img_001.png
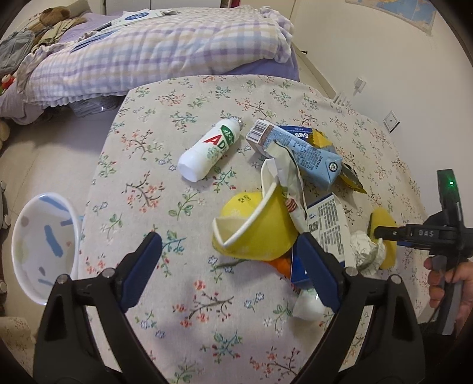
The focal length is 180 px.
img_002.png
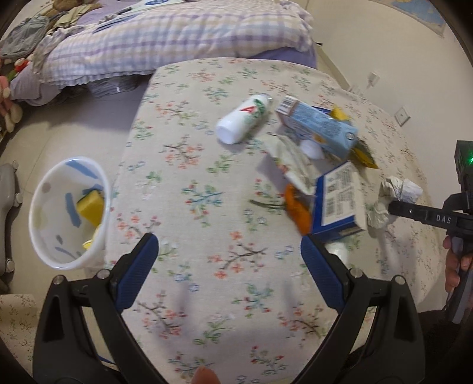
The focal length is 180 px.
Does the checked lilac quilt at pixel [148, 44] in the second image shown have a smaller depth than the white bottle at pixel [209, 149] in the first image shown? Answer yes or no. No
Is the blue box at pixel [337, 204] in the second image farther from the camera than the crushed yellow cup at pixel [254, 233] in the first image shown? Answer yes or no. Yes
